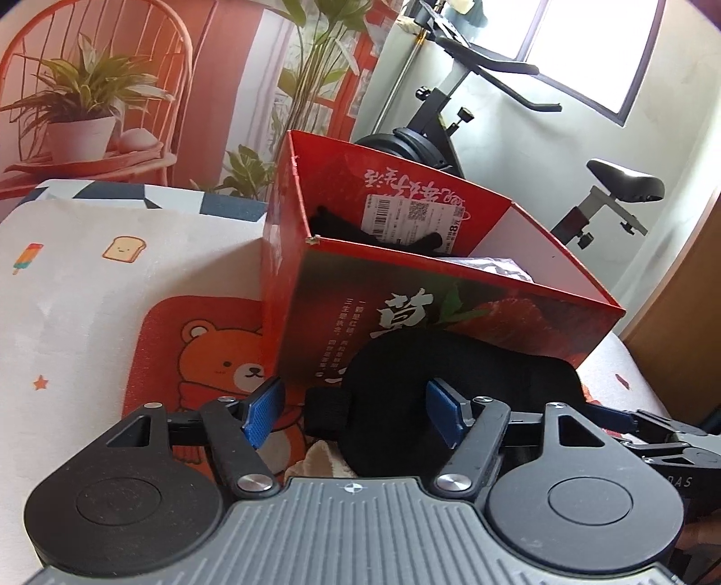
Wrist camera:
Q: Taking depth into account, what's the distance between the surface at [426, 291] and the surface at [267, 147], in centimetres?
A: A straight line from the surface at [426, 291] to the surface at [267, 147] would be 66.0 cm long.
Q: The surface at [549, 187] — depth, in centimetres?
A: The depth of the surface at [549, 187] is 91.4 cm.
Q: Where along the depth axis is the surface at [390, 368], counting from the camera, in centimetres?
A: Measured from the camera, the surface at [390, 368] is 15.1 cm away.
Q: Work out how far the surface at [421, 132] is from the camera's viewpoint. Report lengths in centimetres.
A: From the lens, the surface at [421, 132] is about 93.0 cm away.
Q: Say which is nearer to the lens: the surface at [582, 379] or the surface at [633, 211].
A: Of the surface at [582, 379] and the surface at [633, 211], the lower depth value goes to the surface at [582, 379].
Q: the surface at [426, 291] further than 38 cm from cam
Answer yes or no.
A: No
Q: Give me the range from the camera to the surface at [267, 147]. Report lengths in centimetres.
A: The distance from the camera to the surface at [267, 147] is 67.6 cm.
